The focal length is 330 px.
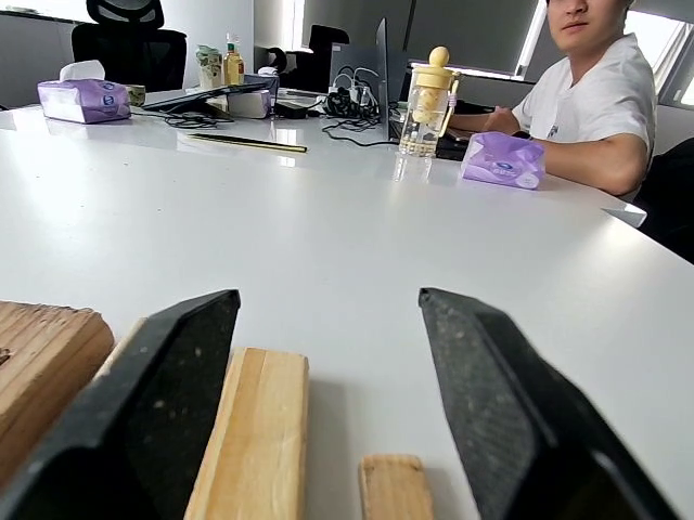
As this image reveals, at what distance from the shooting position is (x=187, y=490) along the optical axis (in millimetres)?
69

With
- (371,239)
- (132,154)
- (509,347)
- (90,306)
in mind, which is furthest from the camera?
(132,154)

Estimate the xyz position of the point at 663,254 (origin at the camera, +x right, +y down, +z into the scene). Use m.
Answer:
(0.369, -0.028, 0.376)

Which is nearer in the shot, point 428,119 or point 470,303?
point 470,303

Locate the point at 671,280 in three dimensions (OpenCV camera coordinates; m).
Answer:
(0.323, 0.002, 0.320)

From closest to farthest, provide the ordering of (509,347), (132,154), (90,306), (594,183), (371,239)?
1. (509,347)
2. (90,306)
3. (371,239)
4. (132,154)
5. (594,183)

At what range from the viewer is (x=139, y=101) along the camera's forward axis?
0.774 m

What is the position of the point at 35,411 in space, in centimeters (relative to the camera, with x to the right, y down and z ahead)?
(-10.9, 4.7, 11.5)

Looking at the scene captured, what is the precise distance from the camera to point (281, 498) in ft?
0.332

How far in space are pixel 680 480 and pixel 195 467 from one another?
0.667 ft

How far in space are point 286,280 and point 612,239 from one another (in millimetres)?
398

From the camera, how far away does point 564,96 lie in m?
0.759

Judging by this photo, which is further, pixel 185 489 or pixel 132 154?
pixel 132 154

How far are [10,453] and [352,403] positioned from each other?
0.124 metres

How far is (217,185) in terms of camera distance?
383 mm

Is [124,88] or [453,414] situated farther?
[124,88]

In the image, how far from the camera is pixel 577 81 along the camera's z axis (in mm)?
759

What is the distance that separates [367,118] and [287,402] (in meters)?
1.030

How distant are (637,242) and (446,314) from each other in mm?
460

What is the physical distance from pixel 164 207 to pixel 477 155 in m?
0.474

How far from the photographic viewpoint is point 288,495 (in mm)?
102

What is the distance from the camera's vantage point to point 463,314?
0.074 meters

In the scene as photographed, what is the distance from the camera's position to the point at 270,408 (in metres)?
0.127
